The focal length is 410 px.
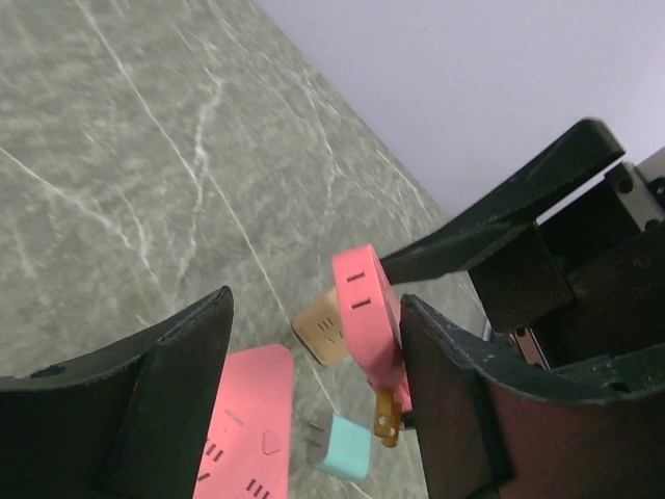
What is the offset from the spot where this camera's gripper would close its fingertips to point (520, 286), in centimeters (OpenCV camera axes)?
(10.0, -0.1, 5.3)

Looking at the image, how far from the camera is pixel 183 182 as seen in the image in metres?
0.40

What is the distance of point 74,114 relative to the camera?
0.36 metres

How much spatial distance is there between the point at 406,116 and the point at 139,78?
0.45 m

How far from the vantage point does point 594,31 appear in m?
0.56

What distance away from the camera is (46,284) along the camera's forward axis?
278mm

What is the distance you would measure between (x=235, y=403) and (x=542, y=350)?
19.4cm

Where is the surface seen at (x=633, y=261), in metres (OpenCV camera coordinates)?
(0.120, 0.004, 0.159)

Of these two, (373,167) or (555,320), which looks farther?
(373,167)

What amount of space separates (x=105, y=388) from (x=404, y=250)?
0.461 feet

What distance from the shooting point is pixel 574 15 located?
0.56 m

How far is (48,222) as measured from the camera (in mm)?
298

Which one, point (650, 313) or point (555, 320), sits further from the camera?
point (555, 320)

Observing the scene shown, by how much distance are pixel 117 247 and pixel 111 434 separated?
0.29 metres

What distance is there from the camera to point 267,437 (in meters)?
0.28

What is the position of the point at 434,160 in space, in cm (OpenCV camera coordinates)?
(18.8, -16.6, 73.5)

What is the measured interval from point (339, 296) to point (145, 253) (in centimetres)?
24.4

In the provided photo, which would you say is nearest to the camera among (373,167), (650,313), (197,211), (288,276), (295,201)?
(650,313)

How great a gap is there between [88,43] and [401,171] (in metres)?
0.49

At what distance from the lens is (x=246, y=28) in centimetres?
63.1

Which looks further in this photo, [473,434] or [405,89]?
[405,89]

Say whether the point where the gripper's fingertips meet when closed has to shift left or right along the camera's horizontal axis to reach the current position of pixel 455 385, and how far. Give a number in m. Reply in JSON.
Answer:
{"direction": "right", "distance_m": 0.032}

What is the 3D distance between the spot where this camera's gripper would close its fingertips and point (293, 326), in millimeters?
246

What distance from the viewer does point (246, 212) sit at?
43.1cm

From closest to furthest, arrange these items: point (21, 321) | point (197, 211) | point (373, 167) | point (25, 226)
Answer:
point (21, 321), point (25, 226), point (197, 211), point (373, 167)

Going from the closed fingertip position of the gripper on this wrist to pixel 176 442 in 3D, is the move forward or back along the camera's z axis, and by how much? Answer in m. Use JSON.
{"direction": "back", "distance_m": 0.052}

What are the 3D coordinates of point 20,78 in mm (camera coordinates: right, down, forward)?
(-265, -148, 344)
